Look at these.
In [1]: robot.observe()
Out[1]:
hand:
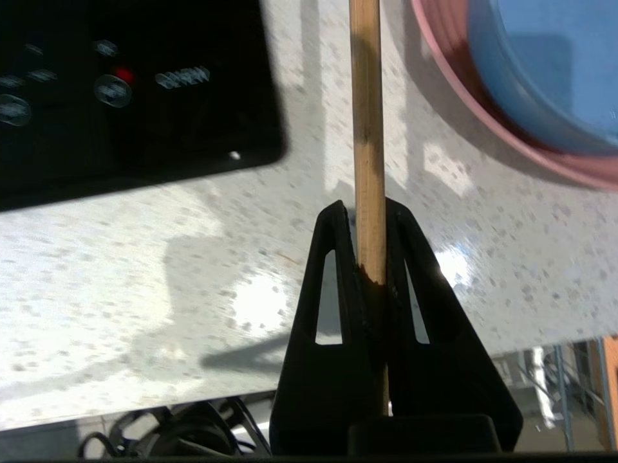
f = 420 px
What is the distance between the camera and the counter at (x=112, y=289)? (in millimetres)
approximately 203 millimetres
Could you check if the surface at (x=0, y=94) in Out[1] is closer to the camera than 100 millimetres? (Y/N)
N
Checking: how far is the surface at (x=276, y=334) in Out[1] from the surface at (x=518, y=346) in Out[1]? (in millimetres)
approximately 109 millimetres
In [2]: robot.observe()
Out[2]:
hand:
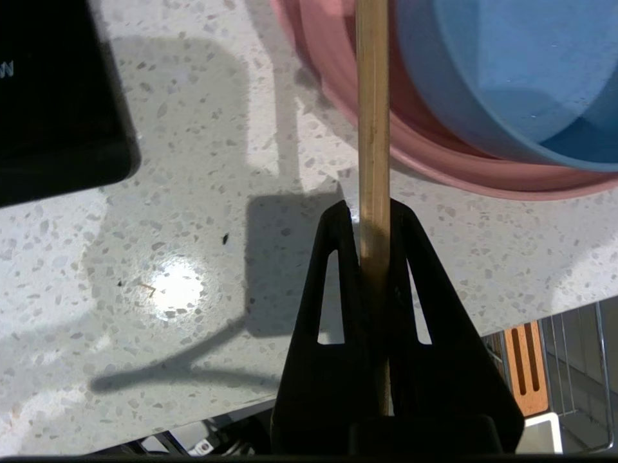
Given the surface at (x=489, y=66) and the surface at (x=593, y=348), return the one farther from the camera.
the surface at (x=593, y=348)
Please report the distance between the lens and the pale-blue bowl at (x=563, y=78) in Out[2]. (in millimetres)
approximately 167 millimetres
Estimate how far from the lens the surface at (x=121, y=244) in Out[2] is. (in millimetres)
approximately 165 millimetres
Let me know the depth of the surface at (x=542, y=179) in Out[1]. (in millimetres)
approximately 177 millimetres
